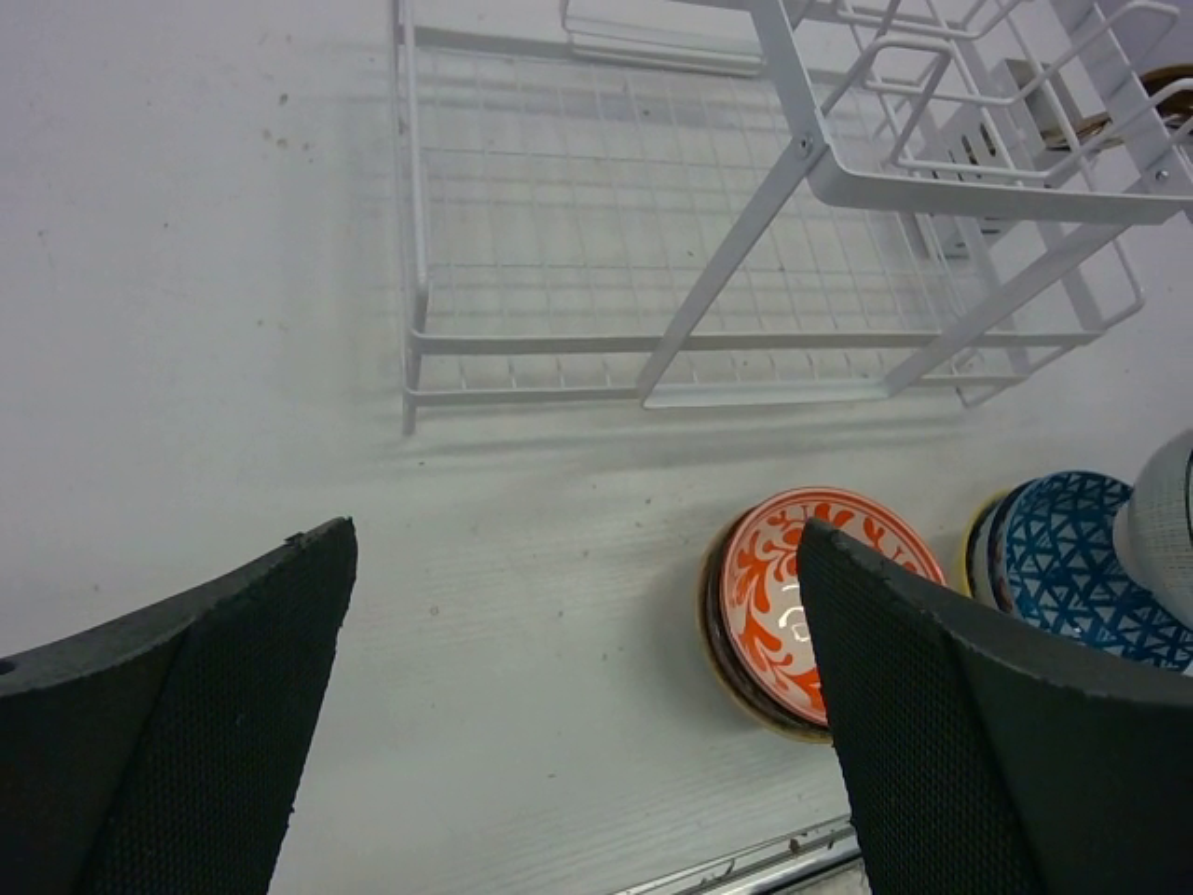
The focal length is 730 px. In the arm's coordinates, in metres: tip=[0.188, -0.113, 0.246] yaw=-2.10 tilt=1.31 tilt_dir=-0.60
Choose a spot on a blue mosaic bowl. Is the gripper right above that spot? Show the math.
Blue mosaic bowl: pixel (1070, 588)
Where the gripper would land: (468, 713)
Error right in the picture ~ 0.343 m
Error up in the picture ~ 0.072 m
Picture right, in the arm's axes = (cos(yaw), sin(yaw)) = (cos(-2.10), sin(-2.10)) = (-0.505, -0.863)
Picture up, in the arm's axes = (-sin(yaw), cos(yaw)) = (0.863, -0.505)
Move = error right * picture right + error up * picture up = 0.343 * (-0.505, -0.863) + 0.072 * (0.863, -0.505) = (-0.111, -0.332) m
Target = tip + move = (0.188, -0.113) + (-0.111, -0.332) = (0.077, -0.445) m
Distance to move = sqrt((-0.111)**2 + (-0.332)**2) = 0.350 m
Lined up (within 0.02 m)? 0.350 >= 0.02, so no
